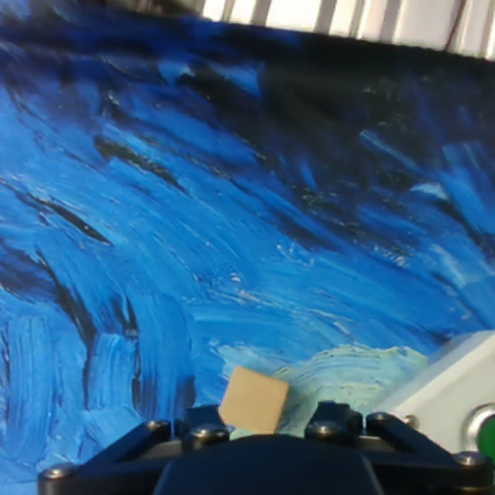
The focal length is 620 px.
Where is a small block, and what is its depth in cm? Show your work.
Location: (250, 410)
Edges: (226, 392), (280, 411)
Apparent span = √((280 − 226)² + (411 − 392)²) = 57 px
Actual span ≈ 2.9 cm
Depth = focal length × actual span ÷ apparent span = 620 × 2.9 ÷ 57 = 31.5 cm
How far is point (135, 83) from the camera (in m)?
0.375
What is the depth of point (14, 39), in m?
0.370
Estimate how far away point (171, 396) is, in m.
0.344
